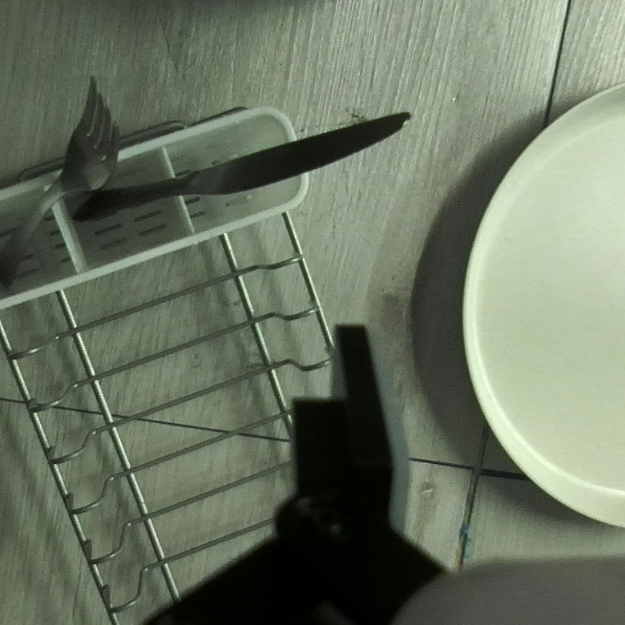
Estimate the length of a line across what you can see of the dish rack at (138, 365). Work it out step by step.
Actual span ≈ 16.9 cm
Edges: (35, 433), (315, 292)
Span in pixels = √((315 − 35)² + (433 − 292)²) = 313 px
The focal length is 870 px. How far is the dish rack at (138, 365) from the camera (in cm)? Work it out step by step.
Depth = focal length × actual span / span in pixels = 870 × 16.9 / 313 = 47.0 cm
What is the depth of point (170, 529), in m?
0.476
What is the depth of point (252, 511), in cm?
48.1
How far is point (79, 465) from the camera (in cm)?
46.6
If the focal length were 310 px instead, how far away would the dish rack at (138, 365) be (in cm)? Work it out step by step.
Depth = focal length × actual span / span in pixels = 310 × 16.9 / 313 = 16.7 cm
